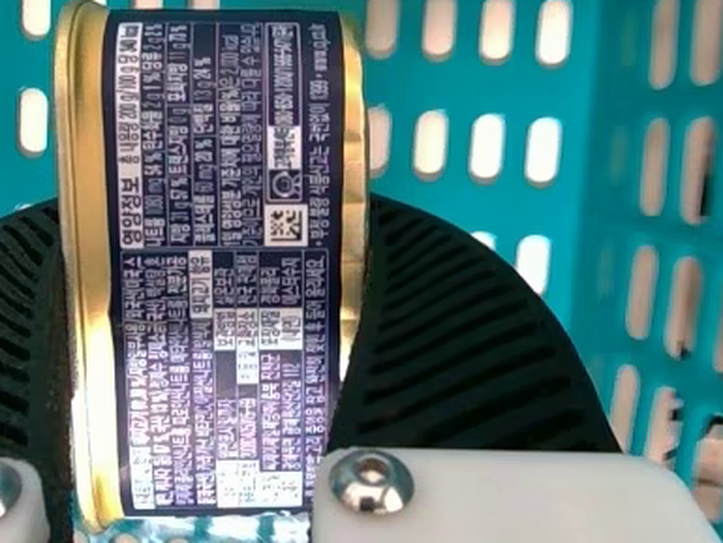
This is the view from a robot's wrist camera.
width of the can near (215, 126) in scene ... 1.9 in
